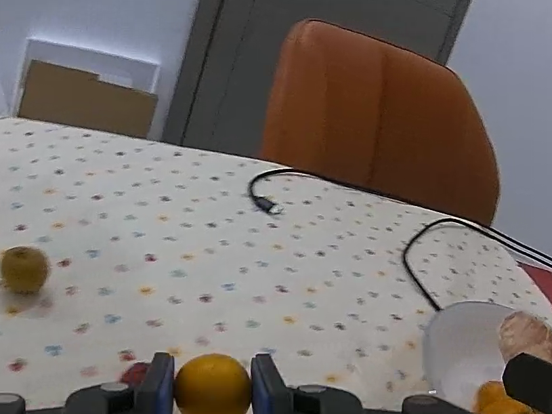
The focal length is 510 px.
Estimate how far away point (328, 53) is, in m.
0.596
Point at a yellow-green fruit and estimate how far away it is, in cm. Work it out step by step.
Location: (23, 269)
Edge pixels: (24, 246), (24, 294)
Size in pixels = 294 - 246 = 48 px
Actual size: about 2.6 cm
Distance from the camera = focal length * actual size / size in pixels = 510 * 2.6 / 48 = 27.6 cm
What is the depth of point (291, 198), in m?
0.469
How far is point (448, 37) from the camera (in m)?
1.554
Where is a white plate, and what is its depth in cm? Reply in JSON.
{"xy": [463, 358], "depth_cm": 29.9}
